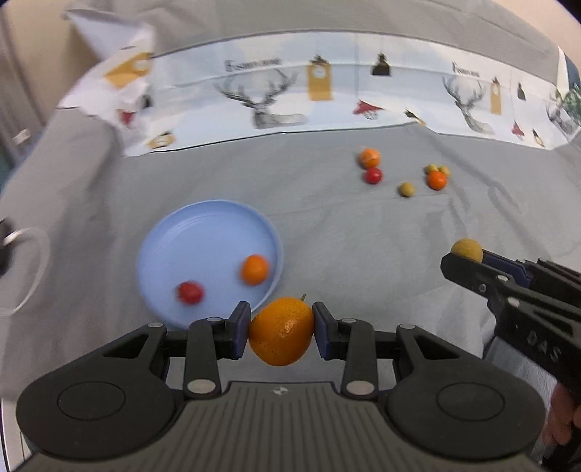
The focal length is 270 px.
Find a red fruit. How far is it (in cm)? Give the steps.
Location: (190, 292)
Opposite edges: (190, 281), (190, 304)
Apparent size = 304 - 281 = 23 px
Real size ~ 2.8 cm
Depth = focal length * real size / apparent size = 270 * 2.8 / 23 = 32.9 cm
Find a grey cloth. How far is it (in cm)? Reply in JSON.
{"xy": [216, 20], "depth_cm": 42.9}
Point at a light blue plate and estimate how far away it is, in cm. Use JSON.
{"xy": [202, 243], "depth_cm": 37.6}
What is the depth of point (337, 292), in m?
0.342
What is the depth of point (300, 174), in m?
0.466
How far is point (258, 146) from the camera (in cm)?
50.7
